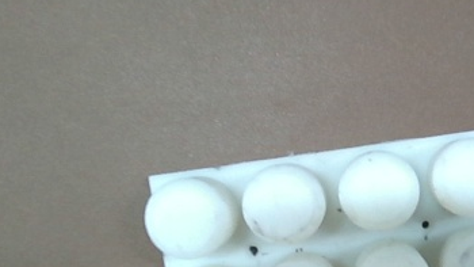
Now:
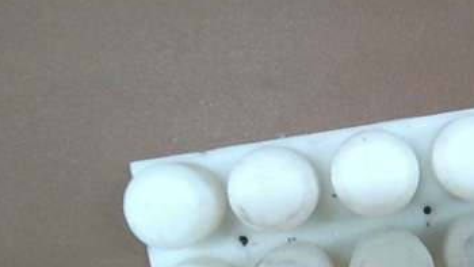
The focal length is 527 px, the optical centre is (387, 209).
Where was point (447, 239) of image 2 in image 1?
[444, 252]
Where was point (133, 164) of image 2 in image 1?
[152, 178]
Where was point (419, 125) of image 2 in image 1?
[419, 146]
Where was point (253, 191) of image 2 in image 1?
[267, 206]
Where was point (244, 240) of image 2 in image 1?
[254, 250]
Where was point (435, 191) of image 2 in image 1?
[433, 208]
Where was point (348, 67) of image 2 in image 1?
[354, 90]
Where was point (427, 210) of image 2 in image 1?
[425, 225]
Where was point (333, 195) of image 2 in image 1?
[339, 210]
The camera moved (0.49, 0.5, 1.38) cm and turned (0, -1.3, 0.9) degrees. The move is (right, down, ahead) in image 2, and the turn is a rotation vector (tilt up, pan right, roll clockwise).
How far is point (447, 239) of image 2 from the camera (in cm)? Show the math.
Match in image 1: (444, 252)
Lens distortion: small
Without the rotation = (444, 252) rotated by (0, 1.3, -0.9) degrees = (457, 251)
Disparity in y = 251 - 239 = 12 px
Pixels from centre = 251 - 209 = 42 px
Depth = (focal length * move down - pixels from centre * move ahead) / disparity = (527 * 0.5 - 42 * 1.38) / 12 = (263.5 - 57.96) / 12 = 205.54 / 12 = 17.1 cm
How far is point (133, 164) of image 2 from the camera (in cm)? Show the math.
Match in image 1: (152, 178)
Lens distortion: small
Without the rotation = (152, 178) rotated by (0, 1.3, -0.9) degrees = (166, 182)
Disparity in x = 166 - 133 = 33 px
Pixels from centre = 166 - 387 = -221 px
Depth = (focal length * move right - pixels from centre * move ahead) / disparity = (527 * 0.49 - (-221) * 1.38) / 33 = (258.23 - (-304.98)) / 33 = 563.21 / 33 = 17.1 cm
